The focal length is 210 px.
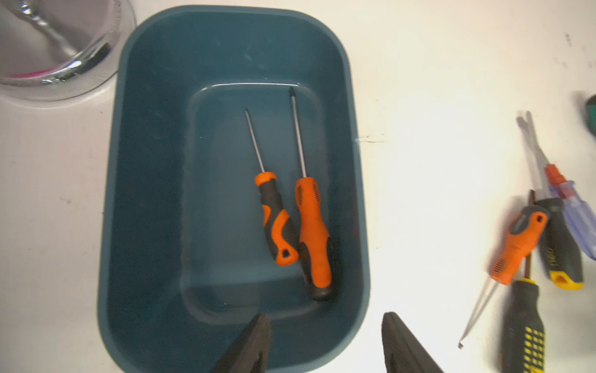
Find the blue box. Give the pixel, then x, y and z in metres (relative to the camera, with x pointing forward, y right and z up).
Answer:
[145,193], at (0.157, -0.127, 0.003)

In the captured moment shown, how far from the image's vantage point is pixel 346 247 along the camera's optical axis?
16.9cm

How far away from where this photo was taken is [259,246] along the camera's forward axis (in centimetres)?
19.5

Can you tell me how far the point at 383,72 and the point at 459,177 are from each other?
0.467ft

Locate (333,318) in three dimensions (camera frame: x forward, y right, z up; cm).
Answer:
(15.8, 1.6, -8.5)

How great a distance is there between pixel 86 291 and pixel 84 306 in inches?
0.45

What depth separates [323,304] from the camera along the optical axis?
0.182 m

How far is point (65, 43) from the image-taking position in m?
0.189

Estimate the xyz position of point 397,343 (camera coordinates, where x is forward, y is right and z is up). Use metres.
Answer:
(0.072, 0.029, -0.047)

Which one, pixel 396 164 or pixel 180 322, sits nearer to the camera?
pixel 180 322

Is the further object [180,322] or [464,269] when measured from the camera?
[464,269]

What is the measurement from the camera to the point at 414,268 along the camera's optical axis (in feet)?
0.696

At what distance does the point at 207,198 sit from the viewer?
0.651ft

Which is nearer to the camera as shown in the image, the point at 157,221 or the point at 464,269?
the point at 157,221

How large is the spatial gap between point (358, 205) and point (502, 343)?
0.692 feet

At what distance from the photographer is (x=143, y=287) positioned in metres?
0.152

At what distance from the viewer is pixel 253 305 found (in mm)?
186

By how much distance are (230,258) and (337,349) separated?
0.115 m
